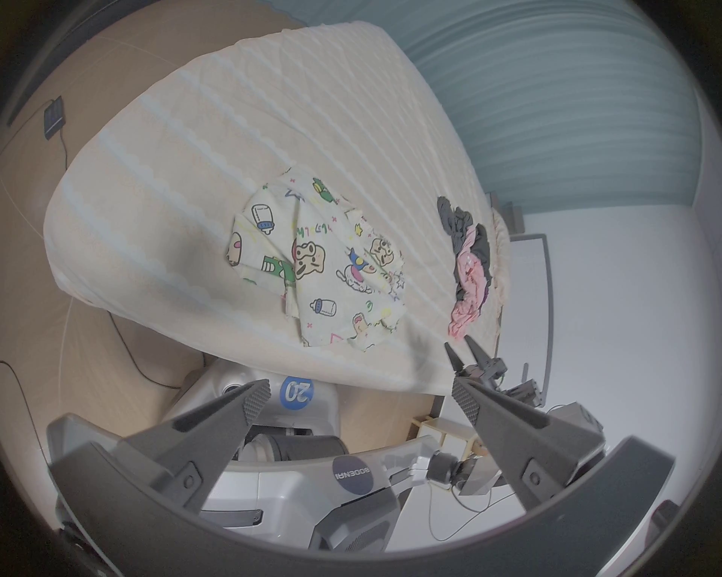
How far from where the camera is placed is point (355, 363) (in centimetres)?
34.7

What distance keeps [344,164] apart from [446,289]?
0.507 metres

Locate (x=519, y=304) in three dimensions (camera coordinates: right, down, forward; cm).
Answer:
(135.2, 13.0, 135.9)

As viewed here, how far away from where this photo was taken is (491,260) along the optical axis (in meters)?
1.185

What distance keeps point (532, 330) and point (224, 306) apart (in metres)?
1.860

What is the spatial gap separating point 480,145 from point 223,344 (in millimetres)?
1932

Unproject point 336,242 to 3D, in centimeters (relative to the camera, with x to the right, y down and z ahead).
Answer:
(-2.9, -5.9, 24.2)

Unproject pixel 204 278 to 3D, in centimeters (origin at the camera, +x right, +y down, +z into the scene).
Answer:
(-17.8, -1.2, 18.8)

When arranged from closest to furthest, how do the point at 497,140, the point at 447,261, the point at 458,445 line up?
the point at 447,261
the point at 458,445
the point at 497,140

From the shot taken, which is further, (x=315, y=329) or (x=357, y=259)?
(x=357, y=259)

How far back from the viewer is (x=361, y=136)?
372mm

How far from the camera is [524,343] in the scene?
4.021ft

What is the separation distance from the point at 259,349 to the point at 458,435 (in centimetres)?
140.8

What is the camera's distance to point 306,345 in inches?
10.24

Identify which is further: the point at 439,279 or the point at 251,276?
the point at 439,279

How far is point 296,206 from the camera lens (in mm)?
224

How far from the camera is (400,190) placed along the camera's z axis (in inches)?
18.15

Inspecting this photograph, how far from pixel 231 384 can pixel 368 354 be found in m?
0.292

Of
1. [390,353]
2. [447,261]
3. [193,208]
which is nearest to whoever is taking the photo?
[193,208]

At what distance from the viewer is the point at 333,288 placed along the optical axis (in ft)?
0.823

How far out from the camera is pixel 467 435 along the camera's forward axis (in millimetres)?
1004

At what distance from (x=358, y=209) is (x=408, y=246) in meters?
0.193

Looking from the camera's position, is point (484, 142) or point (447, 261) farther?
point (484, 142)
